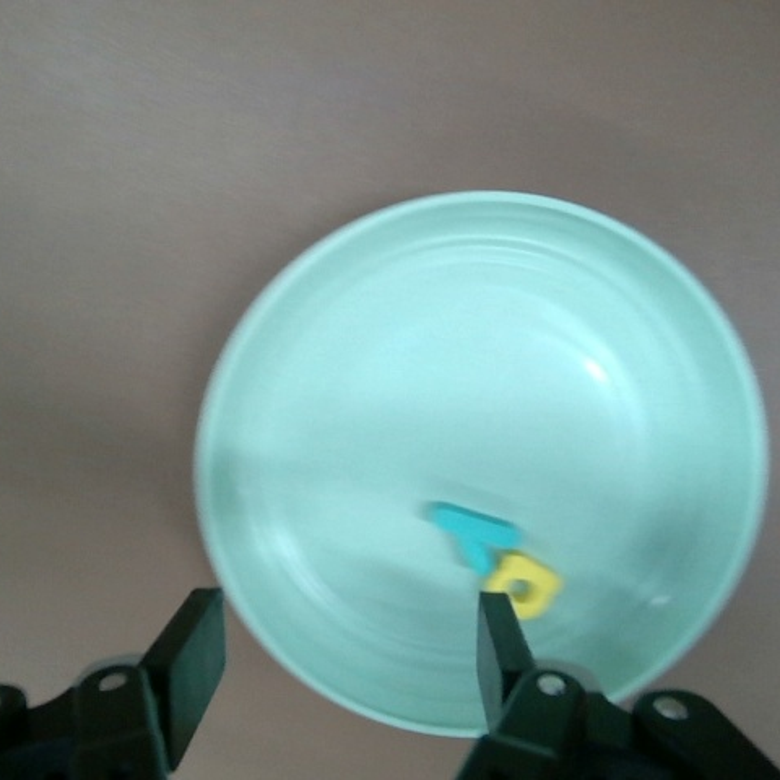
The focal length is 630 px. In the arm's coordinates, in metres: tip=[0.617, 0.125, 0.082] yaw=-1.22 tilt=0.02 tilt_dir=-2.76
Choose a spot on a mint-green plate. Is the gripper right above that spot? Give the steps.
Mint-green plate: at (494, 353)
Where the gripper would land: (365, 518)
Error right in the image ≈ 0.049 m
Error up in the image ≈ 0.063 m
Image right, in the arm's axes = (cos(yaw), sin(yaw)) = (cos(-1.22), sin(-1.22)) = (0.344, -0.939)
Image up, in the arm's axes = (-sin(yaw), cos(yaw)) = (0.939, 0.344)
Move = error right × image right + error up × image up = 0.049 × (0.344, -0.939) + 0.063 × (0.939, 0.344) = (0.076, -0.024) m
Target = tip + move = (0.617, 0.125) + (0.076, -0.024) = (0.693, 0.101) m
Distance to move = √(0.076² + (-0.024)²) = 0.080 m
Lined up (within 0.02 m)? 0.080 ≥ 0.02, so no
